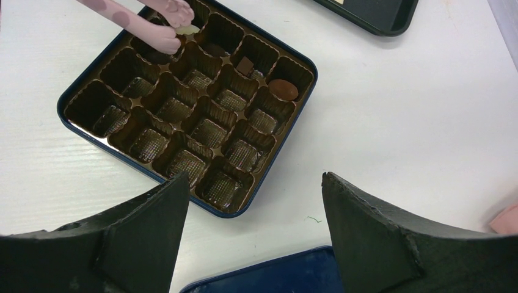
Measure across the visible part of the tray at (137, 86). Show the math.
Actual size ~ 18.2 cm
Edge pixels: (108, 46), (281, 146)
Apparent size = sqrt((281 - 108)**2 + (146 - 46)**2) = 200 px
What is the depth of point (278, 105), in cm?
28.4
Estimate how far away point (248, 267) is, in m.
0.26
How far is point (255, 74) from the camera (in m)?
0.31
